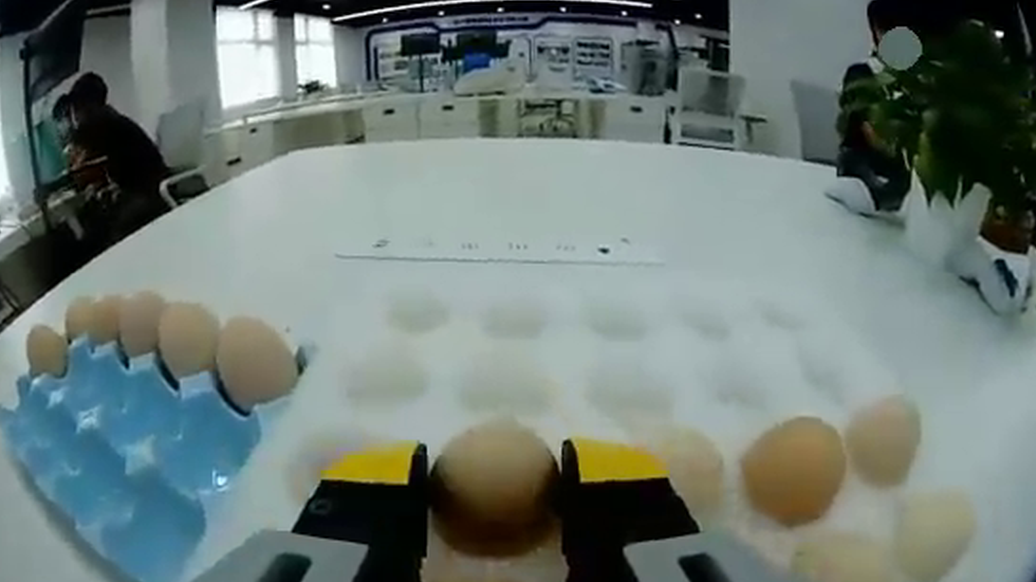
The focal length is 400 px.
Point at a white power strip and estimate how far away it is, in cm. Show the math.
Pixel: (621, 251)
Edges: (336, 251), (653, 251)
Apparent size = 653 - 336 = 317 px
Physical size ≈ 29.1 cm
Distance from the camera = focal length · physical size / apparent size = 400 · 29.1 / 317 = 36.7 cm
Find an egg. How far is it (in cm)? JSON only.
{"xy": [257, 364], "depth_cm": 15.2}
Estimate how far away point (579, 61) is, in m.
5.61
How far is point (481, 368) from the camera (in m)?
0.17
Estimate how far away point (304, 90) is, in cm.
504.7
